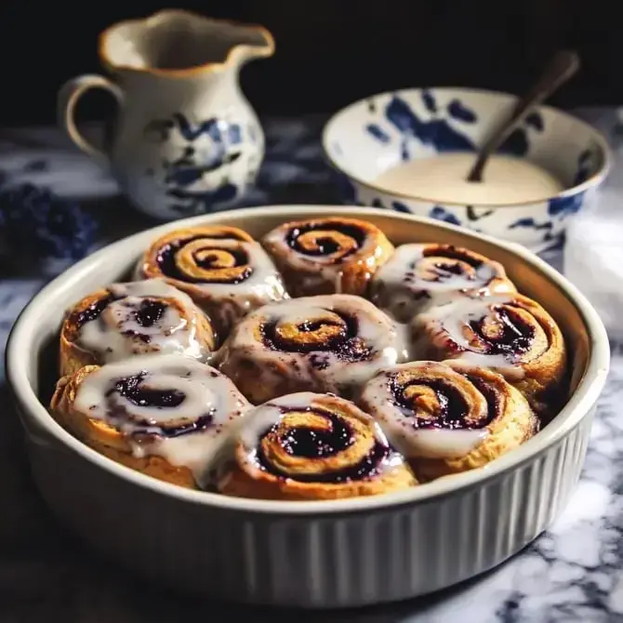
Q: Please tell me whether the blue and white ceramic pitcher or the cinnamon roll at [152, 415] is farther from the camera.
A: The blue and white ceramic pitcher.
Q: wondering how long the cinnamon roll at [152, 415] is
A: 78 mm.
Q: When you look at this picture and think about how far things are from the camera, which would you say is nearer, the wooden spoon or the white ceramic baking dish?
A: The white ceramic baking dish.
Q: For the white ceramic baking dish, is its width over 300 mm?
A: No.
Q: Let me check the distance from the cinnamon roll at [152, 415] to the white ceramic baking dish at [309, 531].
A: 92 mm.
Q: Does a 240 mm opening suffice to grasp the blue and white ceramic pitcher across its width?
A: Yes.
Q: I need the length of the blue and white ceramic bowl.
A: 172 mm.
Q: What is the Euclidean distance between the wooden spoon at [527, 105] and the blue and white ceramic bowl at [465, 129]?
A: 48 mm.
